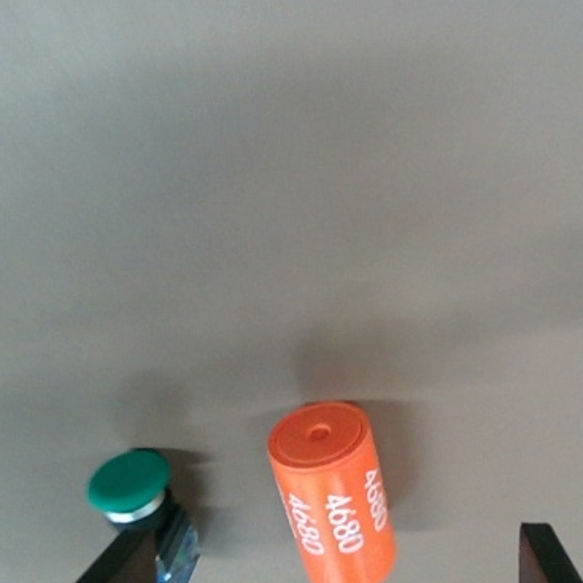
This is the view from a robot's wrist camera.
distance, fingertips to the green-capped button - 0.180 m
L/R of the orange cylinder w.r.t. gripper - left
jaw tips to the orange cylinder forward along the gripper's axis - 0.095 m
